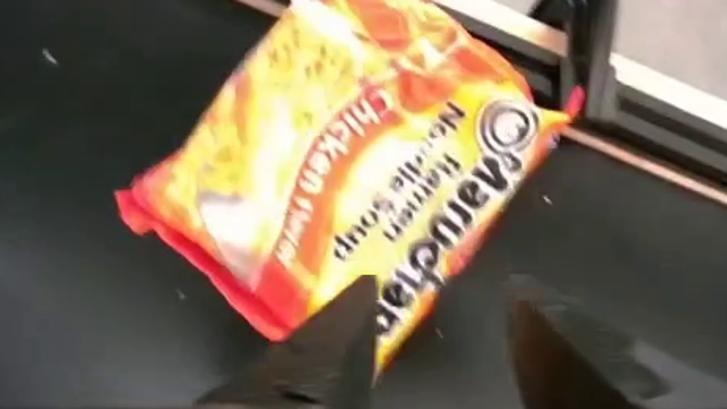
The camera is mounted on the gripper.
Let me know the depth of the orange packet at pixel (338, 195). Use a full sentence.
As far as I can tell, the orange packet at pixel (338, 195) is 18.5 centimeters from the camera.
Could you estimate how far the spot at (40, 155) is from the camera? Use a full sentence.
The distance from the camera to the spot at (40, 155) is 21.9 centimeters.
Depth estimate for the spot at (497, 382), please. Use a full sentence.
Along the camera's viewing axis, the spot at (497, 382) is 20.8 centimeters out.
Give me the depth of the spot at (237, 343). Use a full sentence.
The estimated depth of the spot at (237, 343) from the camera is 20.8 centimeters.
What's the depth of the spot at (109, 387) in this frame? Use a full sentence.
Measured from the camera, the spot at (109, 387) is 20.2 centimeters away.
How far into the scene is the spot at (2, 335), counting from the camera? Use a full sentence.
The distance between the lens and the spot at (2, 335) is 20.4 centimeters.
